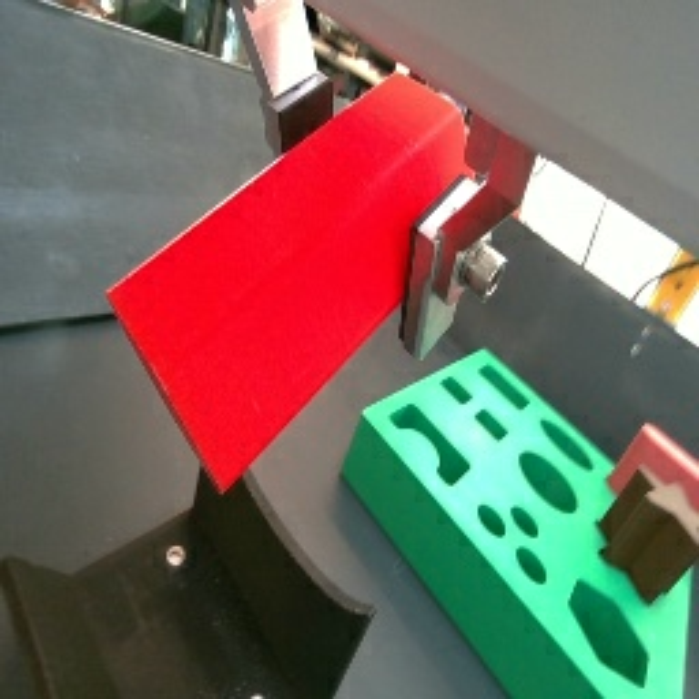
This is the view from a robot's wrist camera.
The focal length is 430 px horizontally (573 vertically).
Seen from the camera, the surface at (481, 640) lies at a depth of 0.276 m.
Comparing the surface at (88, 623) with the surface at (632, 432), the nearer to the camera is the surface at (88, 623).
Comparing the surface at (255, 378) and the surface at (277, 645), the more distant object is the surface at (277, 645).
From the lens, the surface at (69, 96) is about 0.359 m away.
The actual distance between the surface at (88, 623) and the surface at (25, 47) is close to 0.340 m.
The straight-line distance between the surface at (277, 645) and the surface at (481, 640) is 0.139 m.
